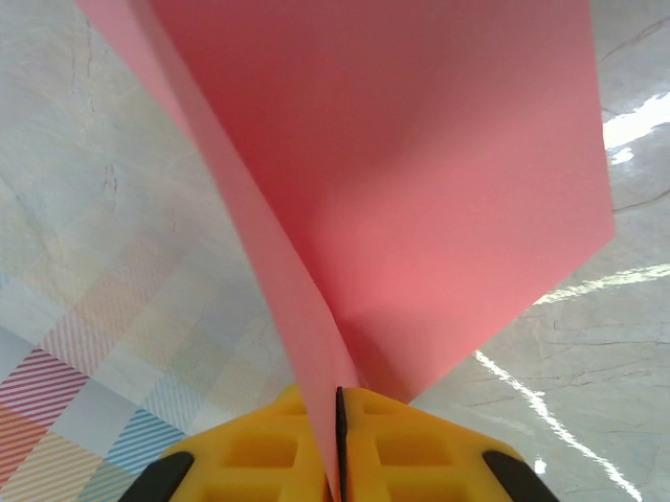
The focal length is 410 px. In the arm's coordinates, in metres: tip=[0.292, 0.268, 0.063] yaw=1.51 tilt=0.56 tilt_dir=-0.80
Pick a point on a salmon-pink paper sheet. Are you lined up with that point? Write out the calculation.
Salmon-pink paper sheet: pixel (403, 152)
Going straight down, the gripper lands at: (399, 254)
Offset right in the picture ~ -0.003 m
Offset up in the picture ~ 0.034 m
Picture right, in the arm's axes = (cos(yaw), sin(yaw)) = (cos(1.51), sin(1.51)) = (0.061, 0.998)
Picture up, in the arm's axes = (-sin(yaw), cos(yaw)) = (-0.998, 0.061)
Move = offset right * picture right + offset up * picture up = -0.003 * (0.061, 0.998) + 0.034 * (-0.998, 0.061) = (-0.034, -0.001) m
Goal = tip + move = (0.292, 0.268) + (-0.034, -0.001) = (0.258, 0.267) m
Length of the move = sqrt((-0.034)**2 + (-0.001)**2) = 0.034 m
Lined up (within 0.02 m)? 0.034 >= 0.02, so no
